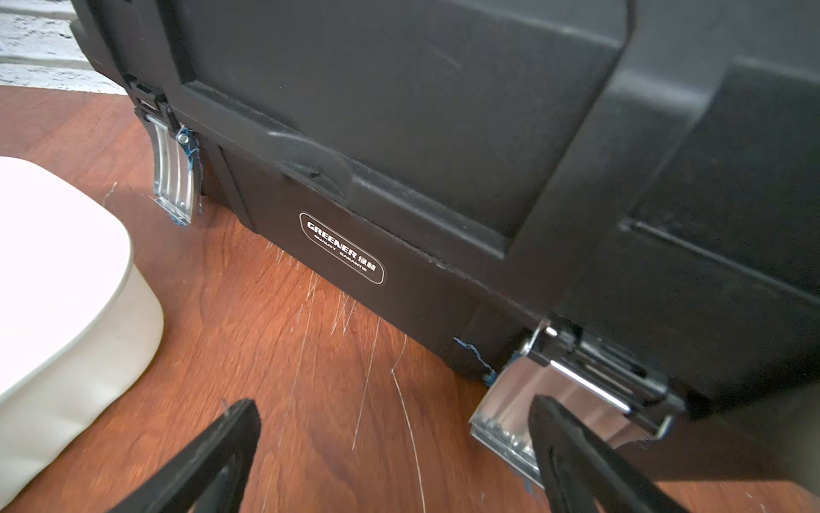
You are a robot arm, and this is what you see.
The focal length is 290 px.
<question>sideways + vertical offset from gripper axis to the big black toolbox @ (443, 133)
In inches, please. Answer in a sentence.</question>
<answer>Slide 0.5in to the right and 3.1in up.</answer>
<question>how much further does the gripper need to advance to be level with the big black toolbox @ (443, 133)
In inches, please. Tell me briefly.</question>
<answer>Roughly 1.0in.</answer>
